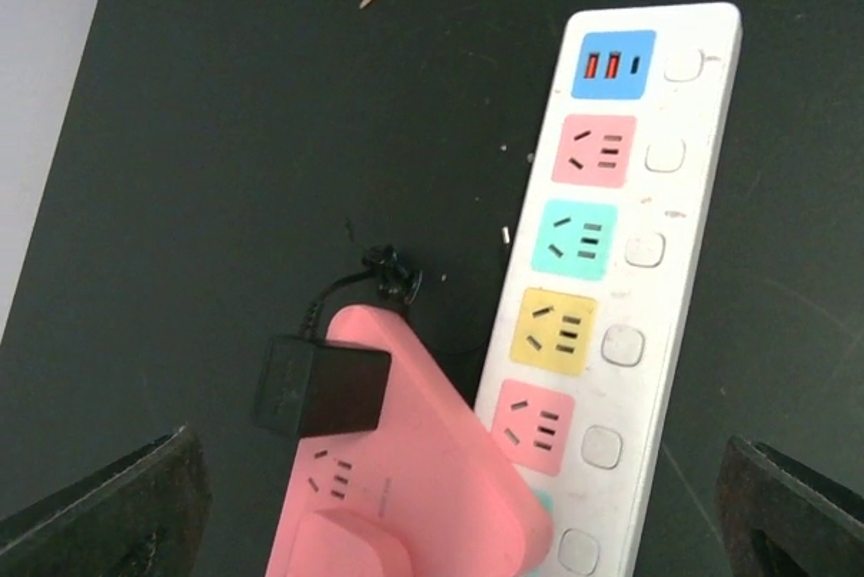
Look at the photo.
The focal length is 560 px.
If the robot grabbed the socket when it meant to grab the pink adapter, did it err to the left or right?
right
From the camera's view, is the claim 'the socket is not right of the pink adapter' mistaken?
yes
